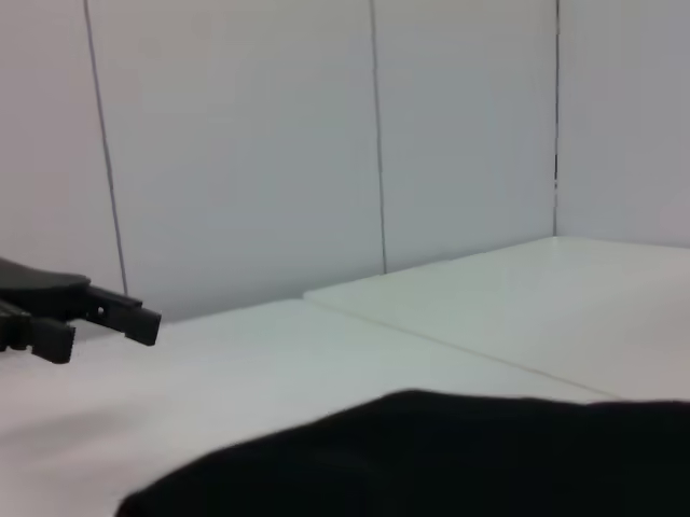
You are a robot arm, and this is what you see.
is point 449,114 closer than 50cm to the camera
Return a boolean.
False
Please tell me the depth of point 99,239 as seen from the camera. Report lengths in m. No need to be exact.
0.82m.
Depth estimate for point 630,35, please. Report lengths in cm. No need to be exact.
107cm.
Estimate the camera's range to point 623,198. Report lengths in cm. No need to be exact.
113cm.
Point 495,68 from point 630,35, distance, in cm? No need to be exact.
22cm.
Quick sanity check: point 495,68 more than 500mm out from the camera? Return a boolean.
True
